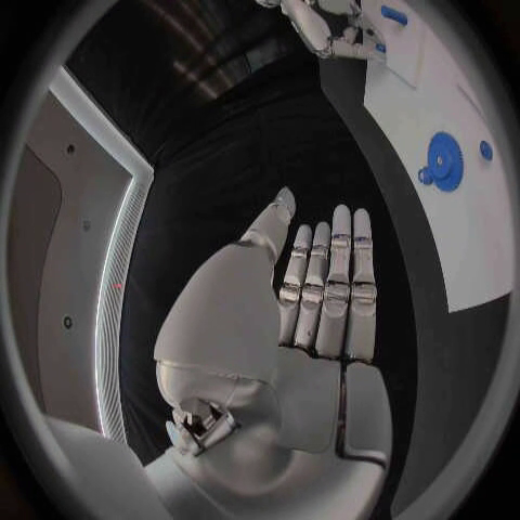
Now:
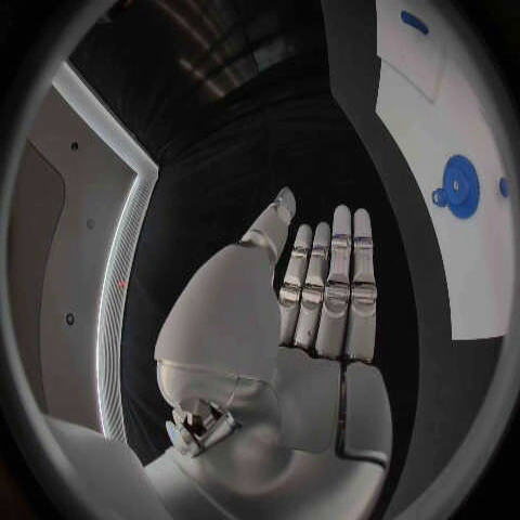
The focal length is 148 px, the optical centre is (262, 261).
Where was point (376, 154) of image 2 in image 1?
[366, 147]
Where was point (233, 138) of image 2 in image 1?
[228, 137]
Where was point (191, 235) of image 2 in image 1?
[188, 234]
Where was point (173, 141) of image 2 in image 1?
[169, 142]
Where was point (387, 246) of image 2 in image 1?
[380, 237]
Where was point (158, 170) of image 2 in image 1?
[153, 171]
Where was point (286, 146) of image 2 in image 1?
[280, 144]
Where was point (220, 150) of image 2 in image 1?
[215, 149]
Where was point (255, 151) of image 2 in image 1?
[249, 149]
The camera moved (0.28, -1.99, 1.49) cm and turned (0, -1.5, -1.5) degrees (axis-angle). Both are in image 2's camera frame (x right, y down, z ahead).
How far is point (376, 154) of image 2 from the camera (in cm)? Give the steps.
Same point in image 1: (366, 147)
Lens distortion: too large to triangulate
Depth by eye: about 27.6 cm
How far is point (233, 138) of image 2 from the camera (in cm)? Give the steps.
Same point in image 1: (228, 137)
Lens distortion: too large to triangulate
Depth by eye: about 100.6 cm
